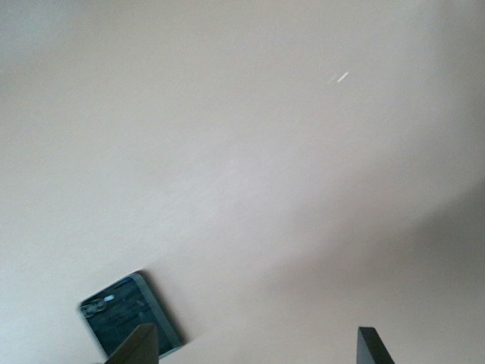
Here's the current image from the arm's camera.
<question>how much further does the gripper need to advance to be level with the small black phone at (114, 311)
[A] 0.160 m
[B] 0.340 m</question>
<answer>A</answer>
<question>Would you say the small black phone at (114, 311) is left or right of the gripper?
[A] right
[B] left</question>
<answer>B</answer>
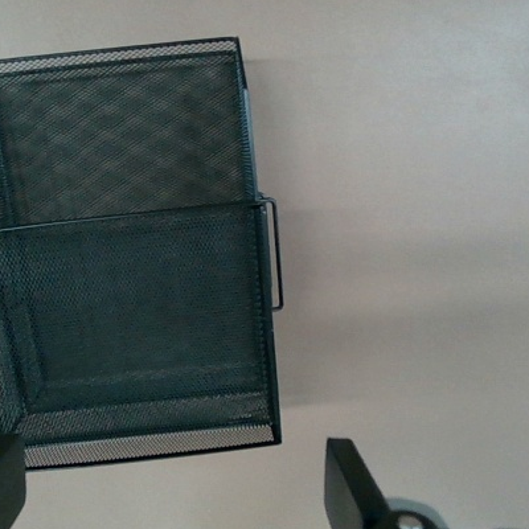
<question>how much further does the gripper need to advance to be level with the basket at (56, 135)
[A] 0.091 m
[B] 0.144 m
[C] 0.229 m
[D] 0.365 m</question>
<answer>D</answer>
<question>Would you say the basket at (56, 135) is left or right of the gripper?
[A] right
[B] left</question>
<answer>B</answer>
